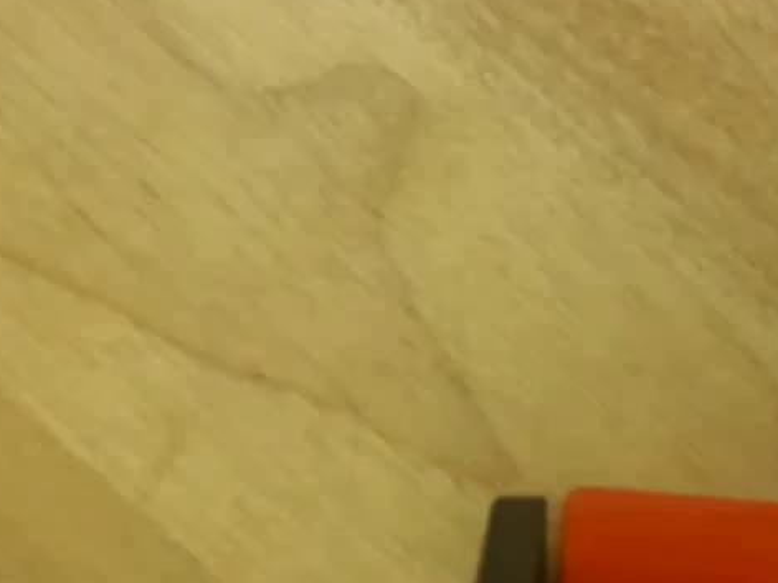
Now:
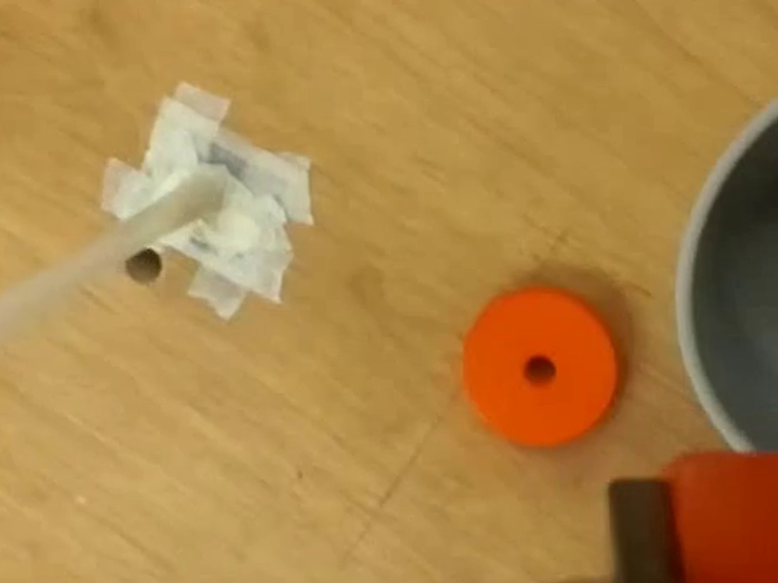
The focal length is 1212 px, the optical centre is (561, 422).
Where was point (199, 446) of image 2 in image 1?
out of view
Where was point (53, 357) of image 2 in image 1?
out of view
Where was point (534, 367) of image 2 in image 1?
out of view
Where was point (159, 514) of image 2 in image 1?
out of view
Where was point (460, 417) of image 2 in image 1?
out of view
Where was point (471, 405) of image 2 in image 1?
out of view
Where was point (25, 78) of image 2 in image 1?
out of view
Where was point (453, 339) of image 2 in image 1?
out of view
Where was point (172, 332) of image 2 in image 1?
out of view
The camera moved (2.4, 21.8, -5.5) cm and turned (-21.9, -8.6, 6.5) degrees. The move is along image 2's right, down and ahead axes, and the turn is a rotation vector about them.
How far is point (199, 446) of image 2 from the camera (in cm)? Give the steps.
Same point in image 1: out of view, so can't triangulate
Depth by eye ≈ 30.2 cm
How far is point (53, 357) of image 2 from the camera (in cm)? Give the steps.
Same point in image 1: out of view, so can't triangulate
Depth by eye ≈ 30.1 cm
